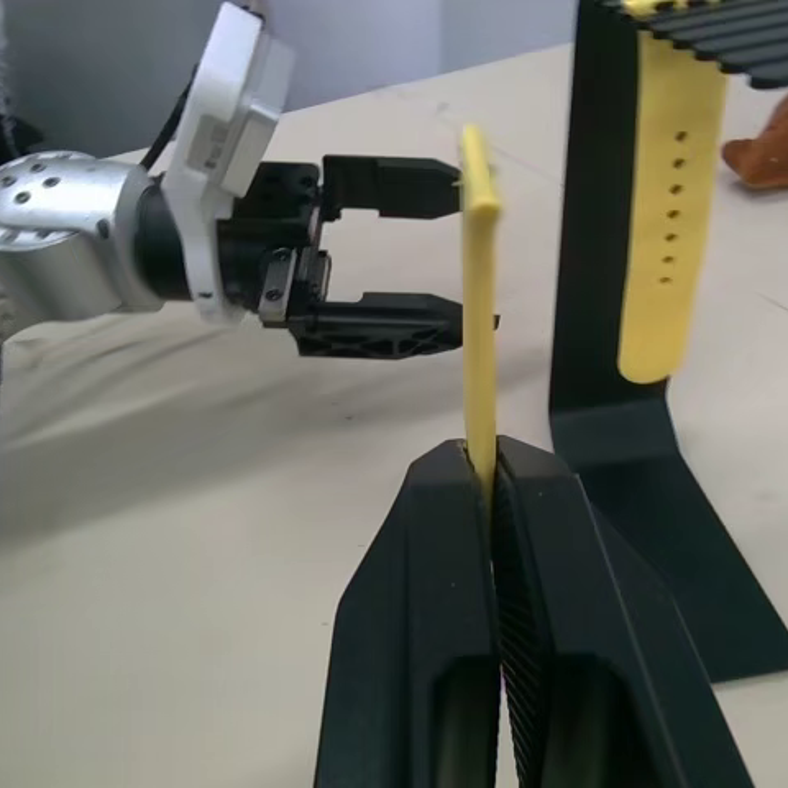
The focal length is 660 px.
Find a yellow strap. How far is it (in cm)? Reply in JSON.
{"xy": [682, 89], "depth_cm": 15.9}
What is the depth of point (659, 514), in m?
0.245
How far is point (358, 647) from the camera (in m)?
0.062
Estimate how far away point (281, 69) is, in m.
0.223
